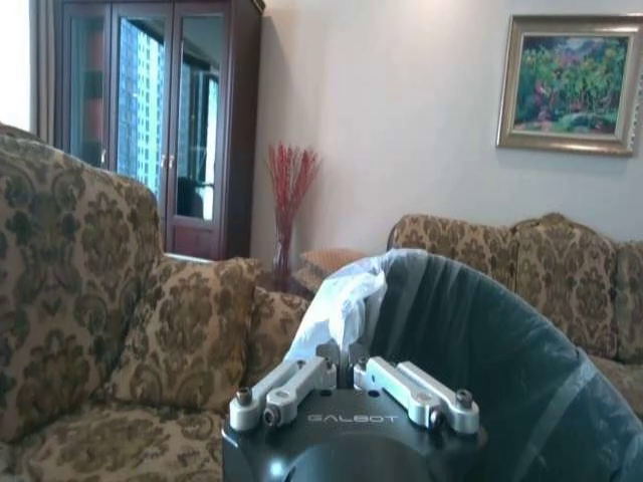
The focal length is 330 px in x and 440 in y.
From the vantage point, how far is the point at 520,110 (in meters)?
2.246

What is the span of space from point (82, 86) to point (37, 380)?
2475 millimetres

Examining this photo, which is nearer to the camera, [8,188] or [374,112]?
[8,188]

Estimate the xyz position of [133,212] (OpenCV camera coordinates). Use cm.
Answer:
(-71.4, -8.2, 120.0)

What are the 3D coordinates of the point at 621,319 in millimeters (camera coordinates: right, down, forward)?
(1697, 339, 1868)

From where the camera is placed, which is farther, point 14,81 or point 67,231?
point 14,81

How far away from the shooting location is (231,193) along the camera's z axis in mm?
2360

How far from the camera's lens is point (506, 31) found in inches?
88.41

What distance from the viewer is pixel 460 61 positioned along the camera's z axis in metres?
2.325

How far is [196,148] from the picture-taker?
238.9 cm

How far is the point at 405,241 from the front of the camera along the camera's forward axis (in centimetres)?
208.7

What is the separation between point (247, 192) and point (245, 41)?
0.832 metres

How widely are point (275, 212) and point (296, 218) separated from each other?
0.760 ft

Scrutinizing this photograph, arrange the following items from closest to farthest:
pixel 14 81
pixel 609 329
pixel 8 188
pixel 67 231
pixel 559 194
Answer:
pixel 8 188 < pixel 67 231 < pixel 609 329 < pixel 559 194 < pixel 14 81

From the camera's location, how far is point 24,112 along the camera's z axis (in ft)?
8.130

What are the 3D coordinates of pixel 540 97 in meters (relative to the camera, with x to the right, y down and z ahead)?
(1.456, -0.735, 2.216)

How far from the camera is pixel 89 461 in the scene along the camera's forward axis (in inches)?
29.78

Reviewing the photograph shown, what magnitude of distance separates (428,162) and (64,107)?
9.366 ft

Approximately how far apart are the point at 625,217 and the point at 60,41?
165.71 inches

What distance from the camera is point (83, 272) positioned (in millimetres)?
985

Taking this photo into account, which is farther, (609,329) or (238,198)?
(238,198)

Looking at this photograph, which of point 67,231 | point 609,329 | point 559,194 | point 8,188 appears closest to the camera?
point 8,188

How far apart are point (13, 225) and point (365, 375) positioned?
1043 millimetres
